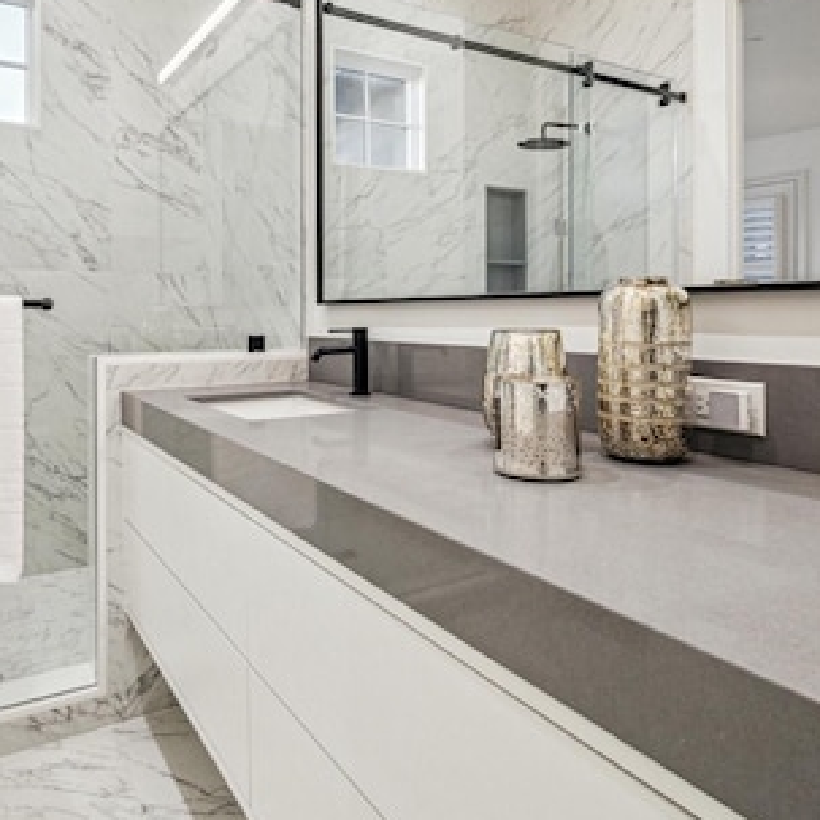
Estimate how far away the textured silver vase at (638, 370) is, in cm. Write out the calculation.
Edges: (647, 276), (639, 463)
True size ≈ 24.2 cm
Size in pixels = sqrt((647 - 639)^2 + (463 - 276)^2) = 187 px
Focal length ≈ 690 px
Distance = focal length * true size / size in pixels = 690 * 24.2 / 187 = 89.3 cm
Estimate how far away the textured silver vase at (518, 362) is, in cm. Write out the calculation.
Edges: (494, 329), (494, 444)
True size ≈ 14.6 cm
Size in pixels = 444 - 329 = 115 px
Distance = focal length * true size / size in pixels = 690 * 14.6 / 115 = 87.6 cm
